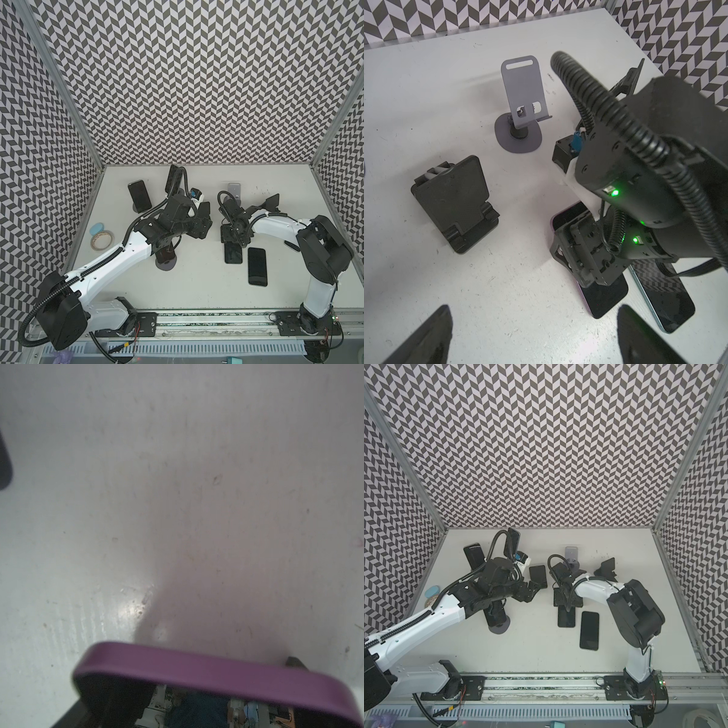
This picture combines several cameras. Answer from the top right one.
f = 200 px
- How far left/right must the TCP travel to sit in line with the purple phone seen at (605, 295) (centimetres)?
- right by 10.7 cm
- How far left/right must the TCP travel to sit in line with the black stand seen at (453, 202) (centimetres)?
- left by 8.3 cm
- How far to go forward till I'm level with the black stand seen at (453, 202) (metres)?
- 0.137 m
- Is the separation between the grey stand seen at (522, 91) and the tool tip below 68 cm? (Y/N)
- Y
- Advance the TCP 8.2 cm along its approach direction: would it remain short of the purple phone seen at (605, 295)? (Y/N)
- Y
